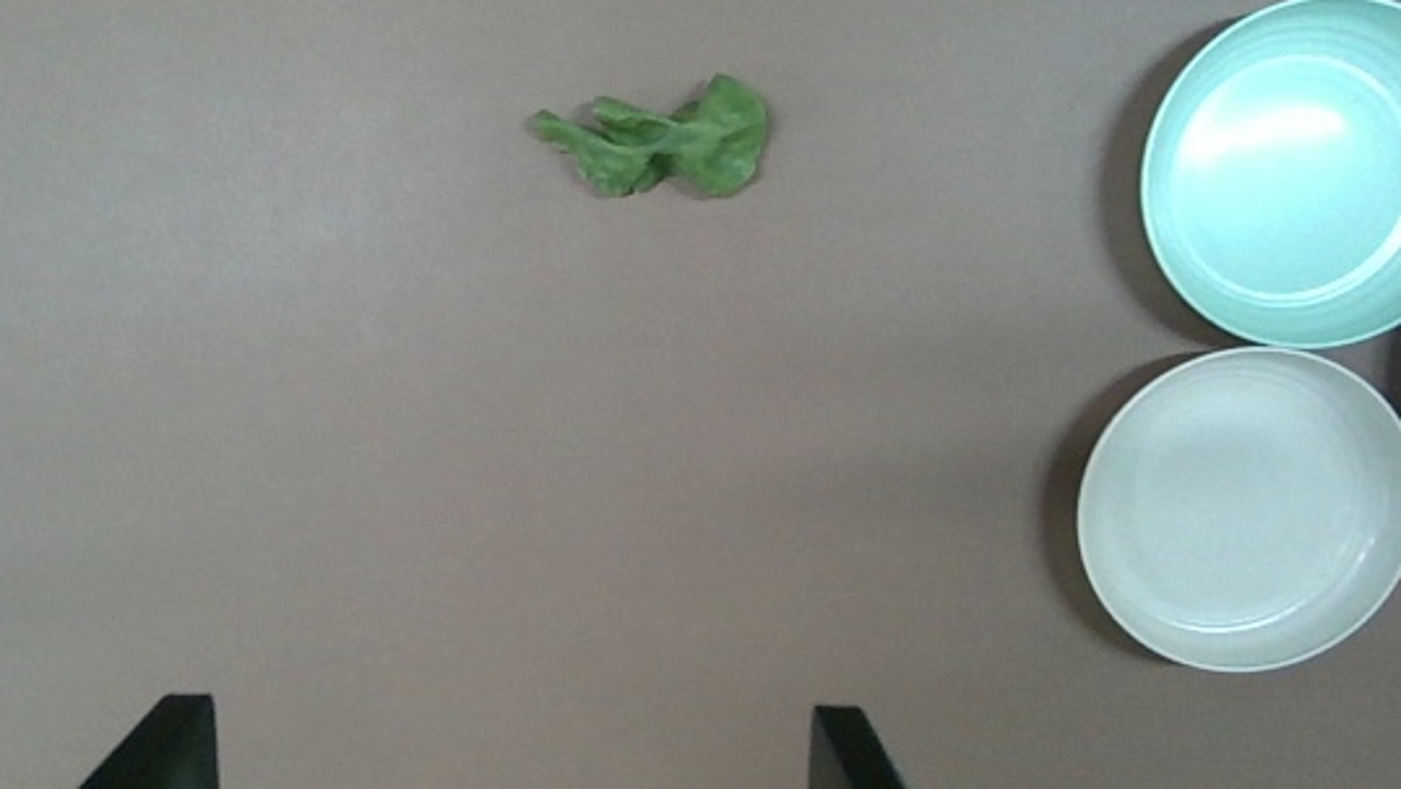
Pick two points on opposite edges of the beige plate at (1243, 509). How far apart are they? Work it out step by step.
True size ≈ 19.7 cm
Edge pixels: (1239, 350), (1239, 673)
Size in pixels = 673 - 350 = 323 px
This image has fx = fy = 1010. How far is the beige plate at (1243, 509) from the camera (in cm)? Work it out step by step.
Distance = focal length × true size / size in pixels = 1010 × 19.7 / 323 = 61.6 cm
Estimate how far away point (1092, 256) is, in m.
0.602
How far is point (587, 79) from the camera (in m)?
0.601
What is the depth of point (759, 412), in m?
0.621
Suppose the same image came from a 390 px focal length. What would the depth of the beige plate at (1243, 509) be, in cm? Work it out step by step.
Distance = focal length × true size / size in pixels = 390 × 19.7 / 323 = 23.8 cm
